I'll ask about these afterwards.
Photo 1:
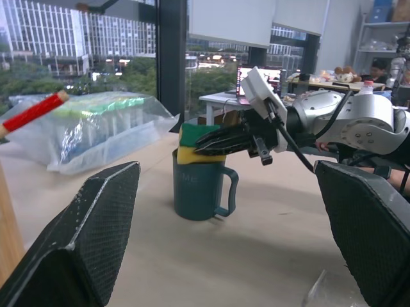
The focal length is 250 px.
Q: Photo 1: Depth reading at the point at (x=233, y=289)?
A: 261 millimeters
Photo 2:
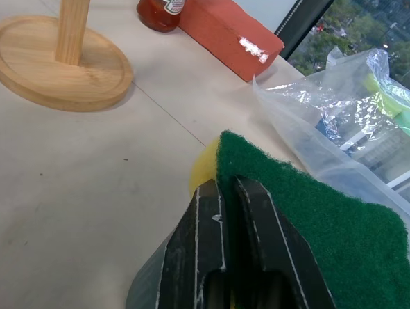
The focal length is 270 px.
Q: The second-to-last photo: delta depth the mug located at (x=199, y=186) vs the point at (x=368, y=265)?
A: 278 millimeters
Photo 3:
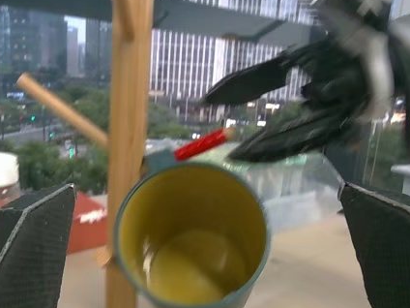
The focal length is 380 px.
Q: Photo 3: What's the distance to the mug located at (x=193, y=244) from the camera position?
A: 239 millimeters
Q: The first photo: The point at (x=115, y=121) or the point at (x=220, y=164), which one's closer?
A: the point at (x=220, y=164)
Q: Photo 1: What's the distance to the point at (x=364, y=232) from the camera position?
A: 68 millimeters
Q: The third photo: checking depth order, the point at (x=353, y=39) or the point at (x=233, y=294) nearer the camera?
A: the point at (x=233, y=294)
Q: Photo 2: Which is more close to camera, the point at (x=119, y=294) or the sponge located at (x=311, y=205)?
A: the sponge located at (x=311, y=205)
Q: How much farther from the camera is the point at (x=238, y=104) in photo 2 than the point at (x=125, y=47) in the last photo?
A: 164 millimeters
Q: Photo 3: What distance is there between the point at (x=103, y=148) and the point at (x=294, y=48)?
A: 168 millimeters
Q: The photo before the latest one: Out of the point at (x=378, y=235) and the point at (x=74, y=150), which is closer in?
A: the point at (x=378, y=235)
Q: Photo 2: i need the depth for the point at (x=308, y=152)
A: 328 millimeters
